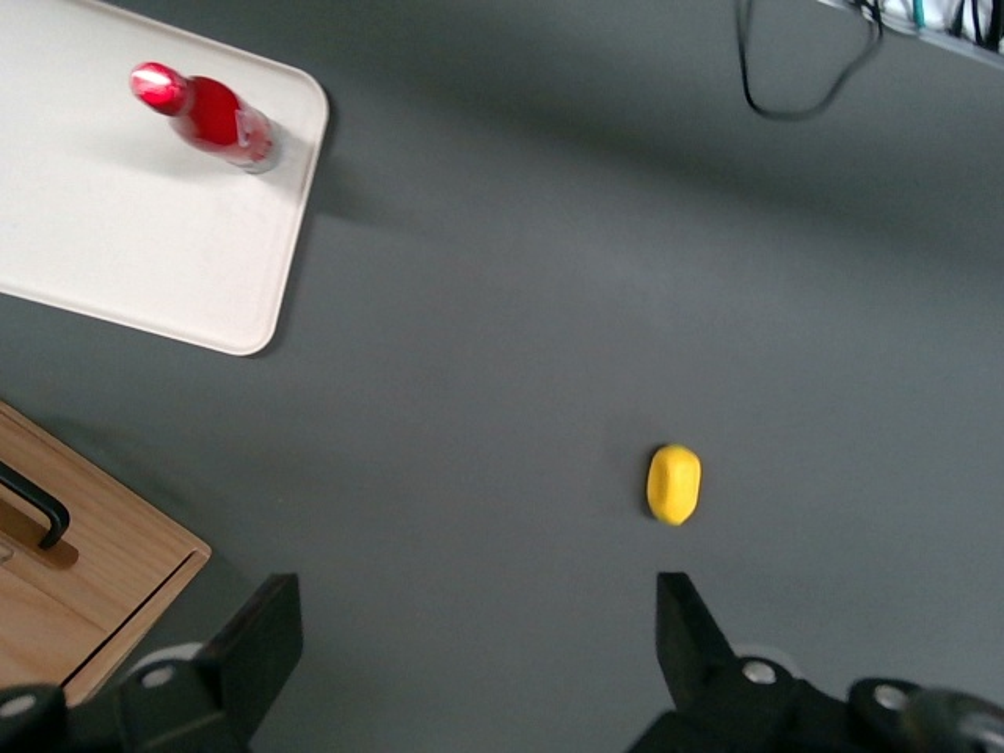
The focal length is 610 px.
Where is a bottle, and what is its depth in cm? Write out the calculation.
Position in the image: (207, 113)
Endpoints: (185, 140), (226, 87)
Size in the image = √((226 − 185)² + (140 − 87)²) = 67 px
Real size ≈ 4.8 cm
Distance = focal length × real size ÷ size in the image = 610 × 4.8 ÷ 67 = 43.7 cm
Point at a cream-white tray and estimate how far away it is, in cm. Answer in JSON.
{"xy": [130, 228], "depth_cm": 54.8}
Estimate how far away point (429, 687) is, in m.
0.662
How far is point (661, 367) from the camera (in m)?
0.623
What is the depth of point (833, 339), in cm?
63.7
